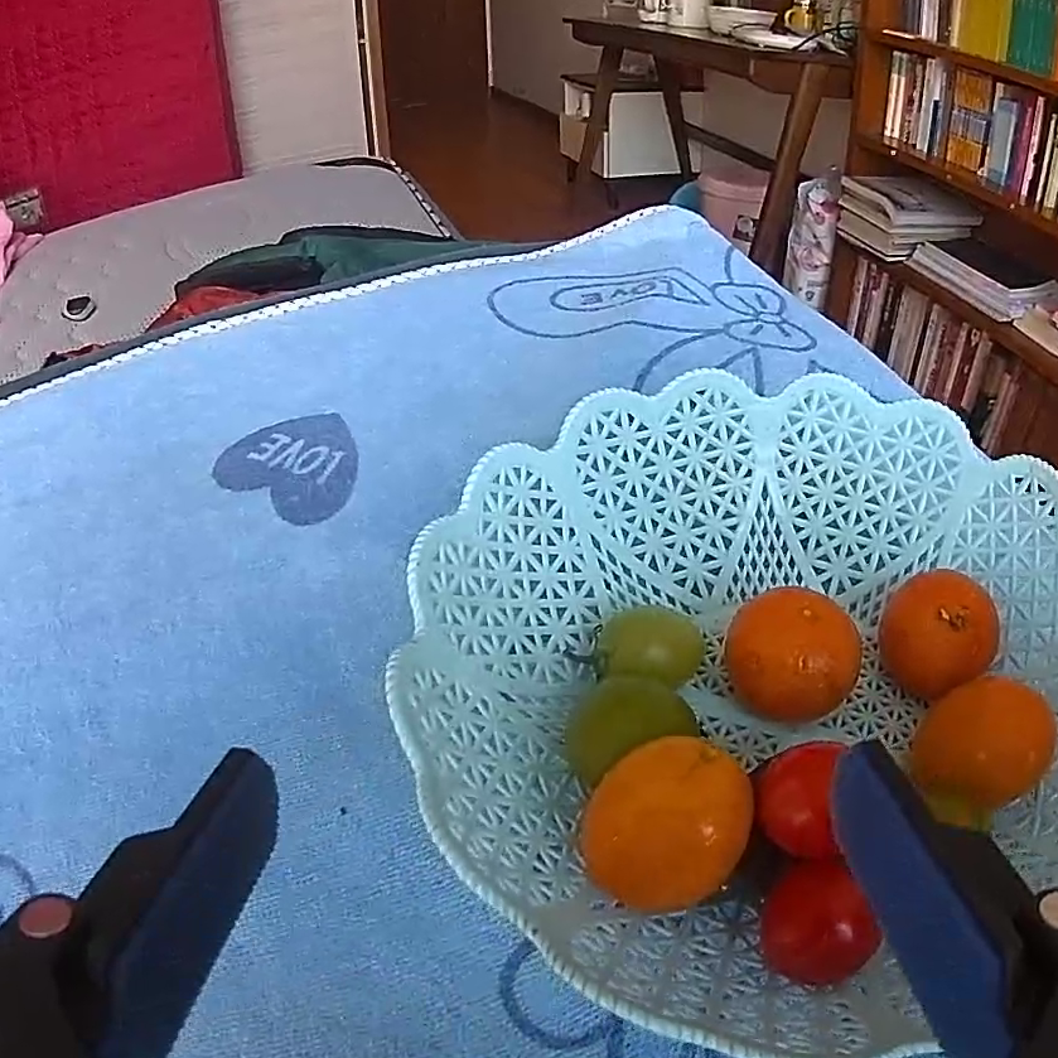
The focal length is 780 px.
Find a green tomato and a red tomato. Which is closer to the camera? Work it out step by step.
Green tomato: pixel (622, 711), depth ≈ 19.0 cm
Red tomato: pixel (817, 928), depth ≈ 14.2 cm
Comparison: 14.2 < 19.0
Answer: red tomato
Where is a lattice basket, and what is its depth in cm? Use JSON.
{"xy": [699, 496], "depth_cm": 26.1}
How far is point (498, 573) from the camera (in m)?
0.22
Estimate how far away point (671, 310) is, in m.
0.39
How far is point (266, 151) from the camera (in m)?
2.75
